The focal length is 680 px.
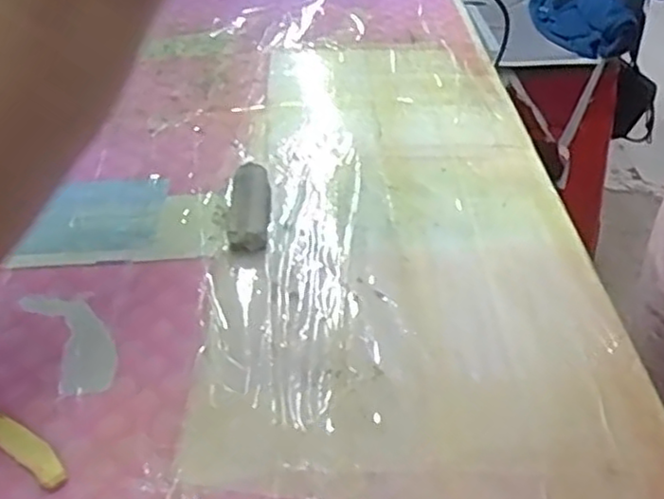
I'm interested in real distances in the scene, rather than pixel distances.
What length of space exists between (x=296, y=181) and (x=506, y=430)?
20.7 centimetres

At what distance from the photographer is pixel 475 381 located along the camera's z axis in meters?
0.300

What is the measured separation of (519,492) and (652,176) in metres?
1.637

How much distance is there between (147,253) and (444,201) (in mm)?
174

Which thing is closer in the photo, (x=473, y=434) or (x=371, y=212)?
(x=473, y=434)

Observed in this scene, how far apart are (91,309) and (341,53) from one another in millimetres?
320

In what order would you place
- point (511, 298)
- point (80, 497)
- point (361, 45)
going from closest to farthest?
point (80, 497) < point (511, 298) < point (361, 45)

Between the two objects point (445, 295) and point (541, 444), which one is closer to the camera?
point (541, 444)

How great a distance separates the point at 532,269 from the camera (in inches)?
14.14

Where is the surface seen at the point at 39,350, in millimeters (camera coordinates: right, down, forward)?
(-136, 47, 315)

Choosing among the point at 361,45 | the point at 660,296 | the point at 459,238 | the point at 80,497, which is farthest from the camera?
the point at 361,45

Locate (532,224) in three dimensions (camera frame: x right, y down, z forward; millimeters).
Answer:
(115, -14, 393)

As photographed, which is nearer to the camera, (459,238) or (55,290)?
(55,290)

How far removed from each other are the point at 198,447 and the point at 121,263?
0.128 m

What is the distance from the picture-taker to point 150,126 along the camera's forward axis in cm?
47.1

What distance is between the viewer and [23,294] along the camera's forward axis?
0.339m

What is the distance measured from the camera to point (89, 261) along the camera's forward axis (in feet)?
1.194

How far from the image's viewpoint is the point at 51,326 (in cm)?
32.7

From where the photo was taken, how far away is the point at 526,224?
1.291 feet

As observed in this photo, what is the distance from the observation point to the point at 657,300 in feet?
1.582

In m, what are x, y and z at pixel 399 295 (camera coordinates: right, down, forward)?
(0.034, 0.023, 0.345)

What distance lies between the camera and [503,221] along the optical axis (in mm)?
393

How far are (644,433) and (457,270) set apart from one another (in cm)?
12.0
